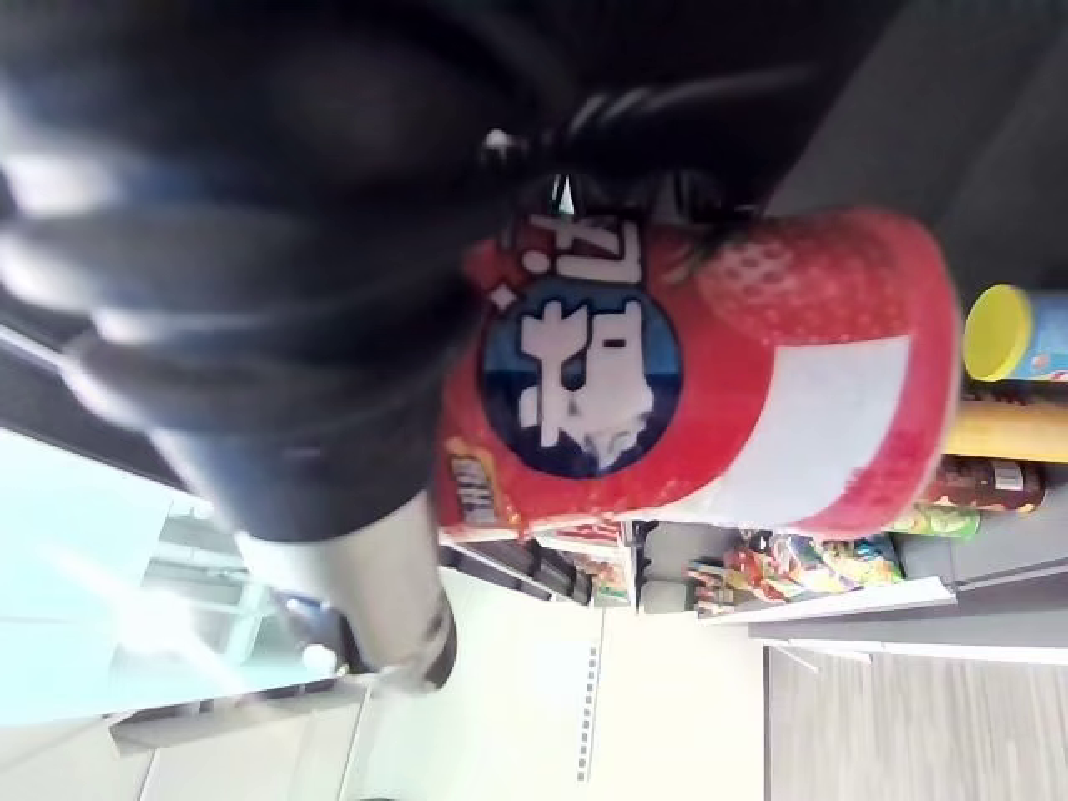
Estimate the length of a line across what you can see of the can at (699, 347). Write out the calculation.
Physical size ≈ 5.0 cm
Opposite edges: (696, 521), (702, 231)
Apparent size = √((702 − 696)² + (521 − 231)²) = 290 px
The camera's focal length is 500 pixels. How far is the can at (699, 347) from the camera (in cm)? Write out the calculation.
Distance = focal length × physical size ÷ apparent size = 500 × 5.0 ÷ 290 = 8.6 cm
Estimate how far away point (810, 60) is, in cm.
7.1
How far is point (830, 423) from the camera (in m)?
0.080
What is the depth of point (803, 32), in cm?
6.9
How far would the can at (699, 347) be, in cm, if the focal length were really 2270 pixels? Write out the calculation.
Distance = focal length × physical size ÷ apparent size = 2270 × 5.0 ÷ 290 = 39.1 cm
